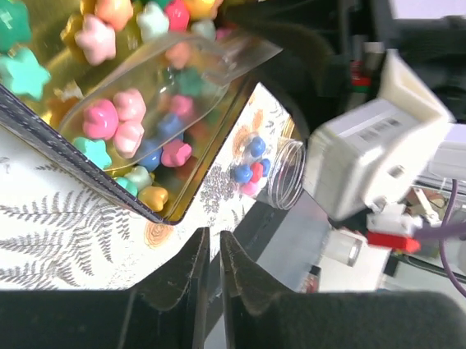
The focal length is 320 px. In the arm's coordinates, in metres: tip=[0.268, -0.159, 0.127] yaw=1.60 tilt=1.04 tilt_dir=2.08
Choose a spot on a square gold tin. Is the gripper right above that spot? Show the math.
Square gold tin: pixel (56, 17)
Going straight down, the gripper lands at: (70, 181)
Error right in the picture ≈ 0.010 m (as if seen from straight overhead; perspective puts the point's pixel left of the landing spot)
Error up in the picture ≈ 0.093 m
Picture right, in the arm's axes = (cos(yaw), sin(yaw)) = (cos(1.60), sin(1.60)) = (-0.029, 1.000)
Picture up, in the arm's axes = (-sin(yaw), cos(yaw)) = (-1.000, -0.029)
Move = error right × picture right + error up × picture up = 0.010 × (-0.029, 1.000) + 0.093 × (-1.000, -0.029) = (-0.093, 0.007) m
New position = tip + move = (0.268, -0.159) + (-0.093, 0.007) = (0.175, -0.152) m
Distance to move = √((-0.093)² + 0.007²) = 0.093 m
Lined up (within 0.02 m)? 0.093 ≥ 0.02, so no
